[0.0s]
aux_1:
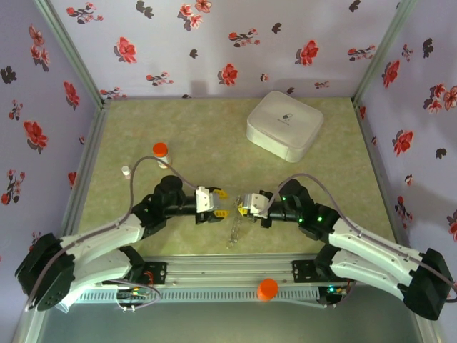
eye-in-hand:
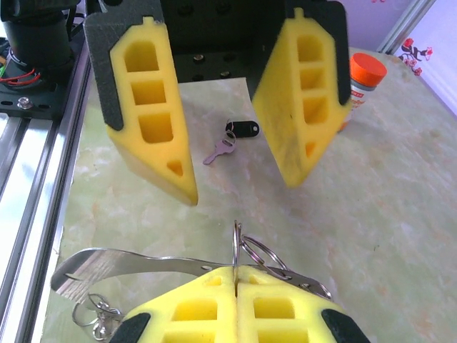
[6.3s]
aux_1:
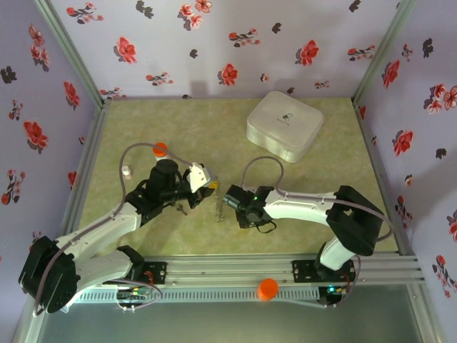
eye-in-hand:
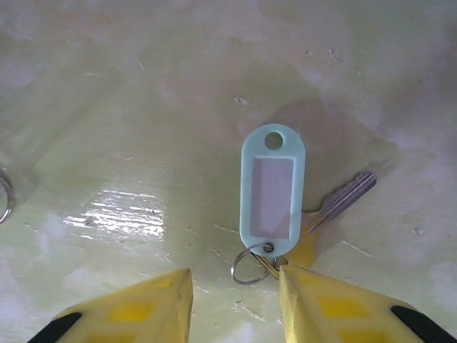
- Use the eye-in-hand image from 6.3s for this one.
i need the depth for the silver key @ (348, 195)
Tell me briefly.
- Roughly 101 mm from the viewpoint.
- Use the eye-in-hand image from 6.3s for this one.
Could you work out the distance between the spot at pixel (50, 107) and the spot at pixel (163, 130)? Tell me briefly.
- My estimate is 41 mm.
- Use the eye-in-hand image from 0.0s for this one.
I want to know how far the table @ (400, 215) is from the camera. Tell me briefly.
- Depth: 371 mm.
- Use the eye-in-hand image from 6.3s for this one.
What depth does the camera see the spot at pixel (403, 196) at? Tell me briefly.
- The camera is 101 mm from the spot at pixel (403, 196).
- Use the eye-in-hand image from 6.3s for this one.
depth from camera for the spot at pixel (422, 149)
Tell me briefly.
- 97 mm or so.
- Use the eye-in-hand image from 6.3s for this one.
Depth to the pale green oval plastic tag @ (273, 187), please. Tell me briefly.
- Somewhere near 101 mm.
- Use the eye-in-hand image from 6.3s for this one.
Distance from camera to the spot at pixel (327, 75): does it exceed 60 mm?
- yes
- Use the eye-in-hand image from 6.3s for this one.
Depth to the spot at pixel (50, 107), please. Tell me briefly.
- Close to 98 mm.
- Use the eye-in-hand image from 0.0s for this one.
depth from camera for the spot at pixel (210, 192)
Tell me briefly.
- Maybe 312 mm.
